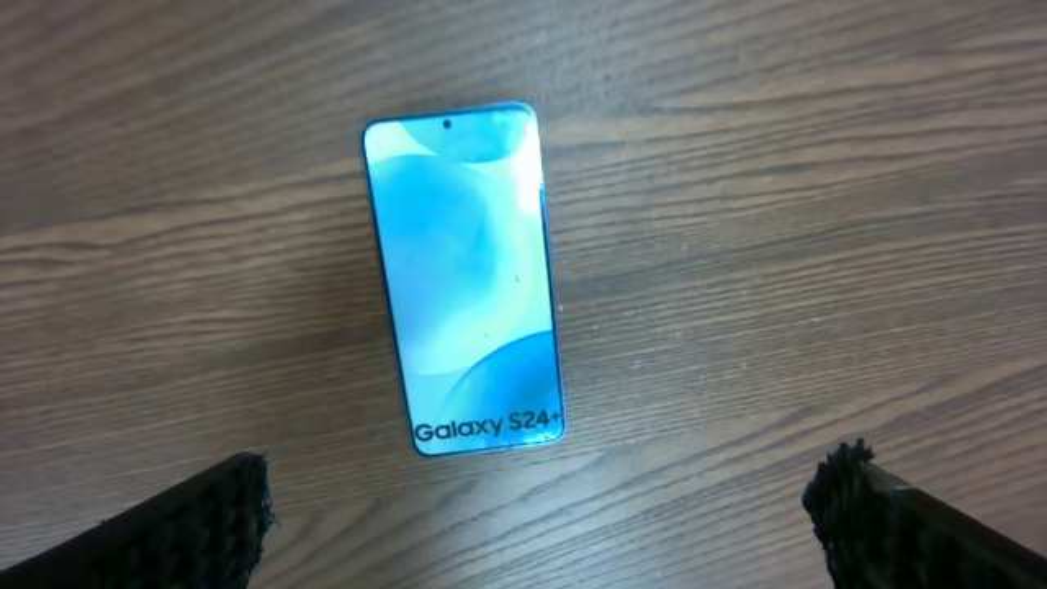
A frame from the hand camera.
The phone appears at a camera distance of 22.9 centimeters.
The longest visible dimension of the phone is 15.6 centimeters.
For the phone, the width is 7.4 centimeters.
